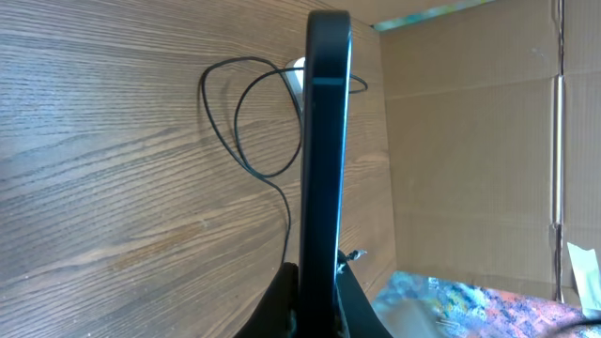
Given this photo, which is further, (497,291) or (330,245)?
(497,291)

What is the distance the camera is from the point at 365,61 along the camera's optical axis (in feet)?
2.889

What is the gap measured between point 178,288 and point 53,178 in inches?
7.68

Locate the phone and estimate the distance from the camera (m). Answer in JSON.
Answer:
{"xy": [324, 160], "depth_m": 0.067}

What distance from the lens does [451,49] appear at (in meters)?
0.869

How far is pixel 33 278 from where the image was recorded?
0.277 m

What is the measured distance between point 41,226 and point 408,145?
923 mm

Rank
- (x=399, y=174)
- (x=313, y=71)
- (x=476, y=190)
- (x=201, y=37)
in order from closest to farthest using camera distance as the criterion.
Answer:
(x=313, y=71), (x=201, y=37), (x=476, y=190), (x=399, y=174)

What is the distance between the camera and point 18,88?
27.0 centimetres

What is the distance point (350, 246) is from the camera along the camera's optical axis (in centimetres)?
78.7

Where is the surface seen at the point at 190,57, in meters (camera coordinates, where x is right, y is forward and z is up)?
(-0.151, 0.412, 0.151)

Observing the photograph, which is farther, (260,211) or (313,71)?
(260,211)

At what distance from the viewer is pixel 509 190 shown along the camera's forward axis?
845 millimetres

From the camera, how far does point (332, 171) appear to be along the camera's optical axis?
0.068 m

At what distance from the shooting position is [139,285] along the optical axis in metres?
0.354

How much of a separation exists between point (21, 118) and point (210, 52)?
24.1 centimetres

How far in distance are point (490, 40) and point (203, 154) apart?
2.691ft

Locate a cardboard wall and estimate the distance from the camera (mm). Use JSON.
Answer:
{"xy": [470, 141], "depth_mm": 880}

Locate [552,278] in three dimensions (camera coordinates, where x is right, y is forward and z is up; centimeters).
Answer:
(68.5, 82.4, -29.7)
